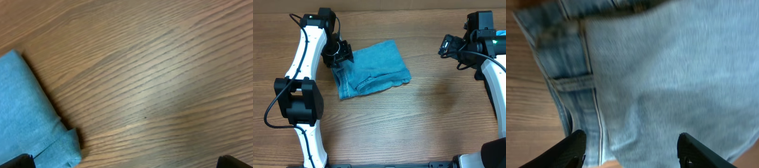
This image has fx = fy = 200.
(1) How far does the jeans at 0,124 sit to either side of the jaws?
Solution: left by 205 millimetres
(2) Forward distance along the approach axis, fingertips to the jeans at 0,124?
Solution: 194 millimetres
